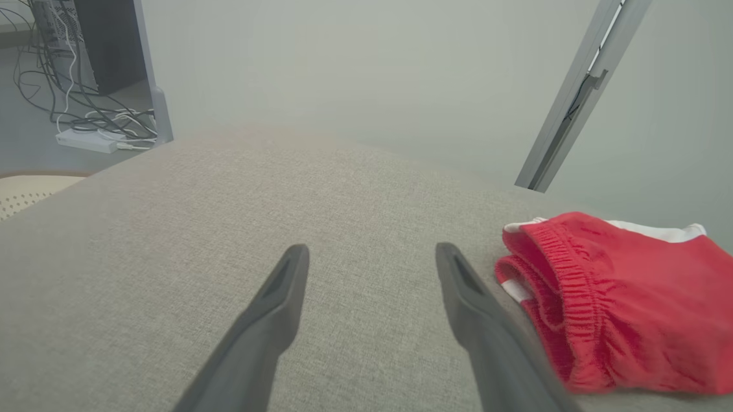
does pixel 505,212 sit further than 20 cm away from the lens yes
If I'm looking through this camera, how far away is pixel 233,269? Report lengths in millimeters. 218 mm
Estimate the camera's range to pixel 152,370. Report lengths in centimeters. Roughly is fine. 16 cm
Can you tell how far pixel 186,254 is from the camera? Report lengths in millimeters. 225 mm
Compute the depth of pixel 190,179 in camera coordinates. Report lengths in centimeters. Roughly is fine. 31 cm
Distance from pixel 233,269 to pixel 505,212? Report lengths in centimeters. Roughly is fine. 26 cm
